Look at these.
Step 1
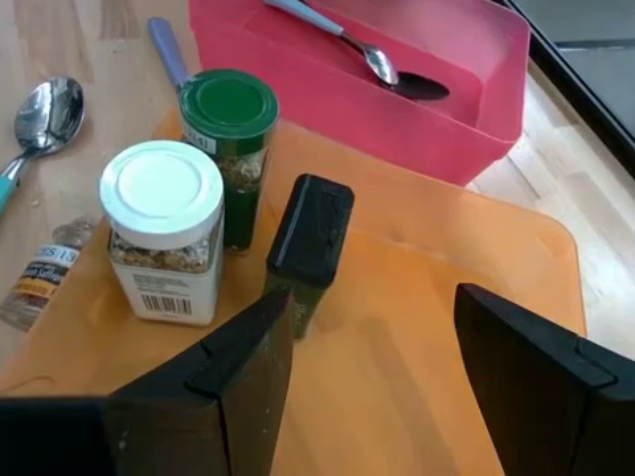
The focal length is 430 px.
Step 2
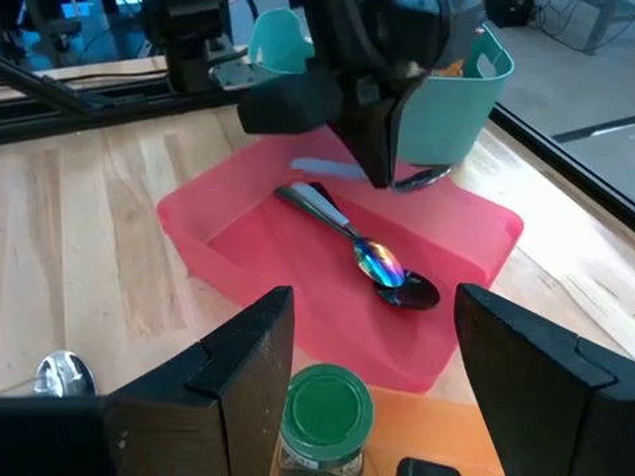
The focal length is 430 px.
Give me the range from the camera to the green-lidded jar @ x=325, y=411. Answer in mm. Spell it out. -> one hundred ninety-five millimetres
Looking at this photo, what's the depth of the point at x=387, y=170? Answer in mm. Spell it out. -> three hundred twenty-six millimetres
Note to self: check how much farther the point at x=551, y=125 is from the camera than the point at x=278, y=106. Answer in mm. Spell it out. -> one thousand nine hundred forty millimetres
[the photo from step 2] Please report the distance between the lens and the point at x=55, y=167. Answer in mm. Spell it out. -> four hundred ninety-five millimetres
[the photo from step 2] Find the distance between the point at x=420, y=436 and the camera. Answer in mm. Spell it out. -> two hundred eighty millimetres
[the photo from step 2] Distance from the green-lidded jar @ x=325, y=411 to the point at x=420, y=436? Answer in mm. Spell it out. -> one hundred eighteen millimetres
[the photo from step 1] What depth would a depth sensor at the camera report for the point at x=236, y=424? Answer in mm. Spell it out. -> sixty-six millimetres
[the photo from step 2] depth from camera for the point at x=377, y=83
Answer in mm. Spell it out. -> two hundred eighty-six millimetres
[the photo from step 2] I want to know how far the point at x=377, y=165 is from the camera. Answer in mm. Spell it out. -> three hundred twenty-two millimetres
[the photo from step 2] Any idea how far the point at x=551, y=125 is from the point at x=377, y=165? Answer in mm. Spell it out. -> two thousand two hundred seventy-four millimetres
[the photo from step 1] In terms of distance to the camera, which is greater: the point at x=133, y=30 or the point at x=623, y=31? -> the point at x=623, y=31
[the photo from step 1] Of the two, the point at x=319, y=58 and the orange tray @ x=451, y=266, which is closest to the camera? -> the orange tray @ x=451, y=266
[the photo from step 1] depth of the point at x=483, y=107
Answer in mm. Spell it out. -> four hundred two millimetres
